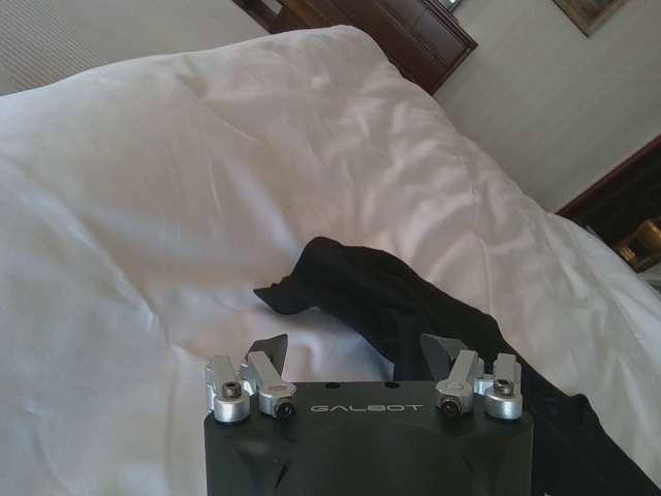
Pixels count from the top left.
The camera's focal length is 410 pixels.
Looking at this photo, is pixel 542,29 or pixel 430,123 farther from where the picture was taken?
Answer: Pixel 542,29
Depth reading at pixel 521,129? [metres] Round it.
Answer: 3.25 metres
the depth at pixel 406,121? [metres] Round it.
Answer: 0.91 metres
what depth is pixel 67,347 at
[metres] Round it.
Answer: 0.17 metres
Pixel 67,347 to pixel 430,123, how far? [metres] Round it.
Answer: 1.03 metres
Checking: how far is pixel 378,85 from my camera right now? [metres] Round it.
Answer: 0.99 metres
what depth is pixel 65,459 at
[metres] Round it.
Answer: 0.16 metres
